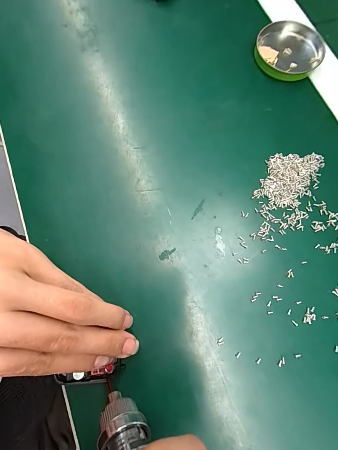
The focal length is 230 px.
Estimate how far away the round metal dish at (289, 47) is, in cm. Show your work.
Edge pixels: (254, 50), (325, 50)
True span ≈ 7.3 cm
Span in the image = 325 − 254 = 71 px
Distance = focal length × true span / span in the image = 230 × 7.3 / 71 = 23.6 cm
